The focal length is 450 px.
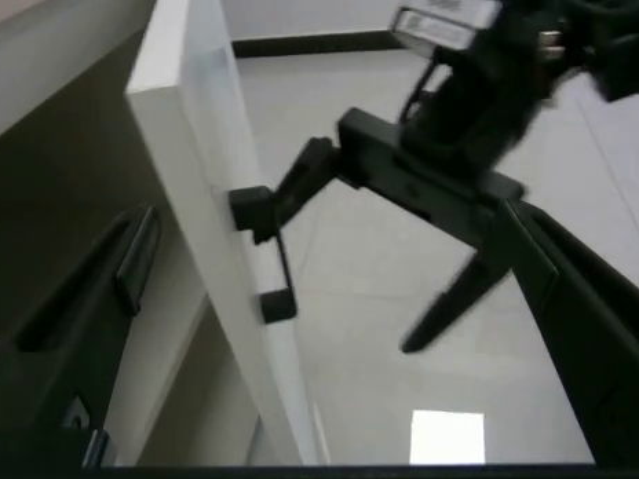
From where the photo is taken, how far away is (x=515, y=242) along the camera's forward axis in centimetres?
12.0

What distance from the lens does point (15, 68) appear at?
0.857 feet

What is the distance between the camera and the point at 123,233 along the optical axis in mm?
112

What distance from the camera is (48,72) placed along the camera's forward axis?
11.42 inches

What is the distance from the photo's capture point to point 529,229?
0.116 m
